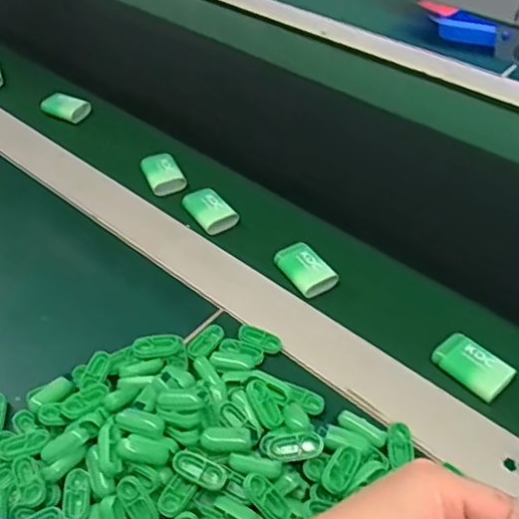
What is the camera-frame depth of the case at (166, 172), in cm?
59.4
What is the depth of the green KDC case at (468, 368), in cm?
42.7
